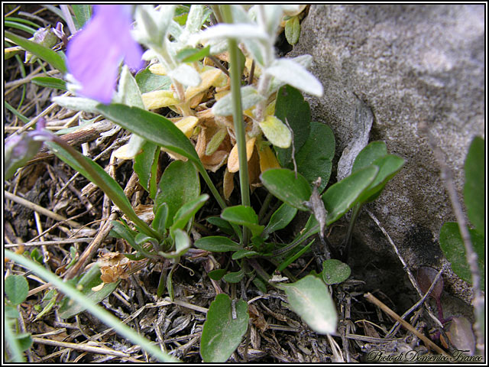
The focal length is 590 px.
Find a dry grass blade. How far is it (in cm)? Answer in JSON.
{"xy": [80, 347], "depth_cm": 23.9}
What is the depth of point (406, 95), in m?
0.21
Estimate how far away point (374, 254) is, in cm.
26.6
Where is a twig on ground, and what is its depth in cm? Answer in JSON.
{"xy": [406, 268], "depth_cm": 23.1}
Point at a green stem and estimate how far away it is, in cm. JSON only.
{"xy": [237, 117], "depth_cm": 19.5}
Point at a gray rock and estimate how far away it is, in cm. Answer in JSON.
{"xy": [399, 101], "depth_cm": 21.0}
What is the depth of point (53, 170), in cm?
30.7
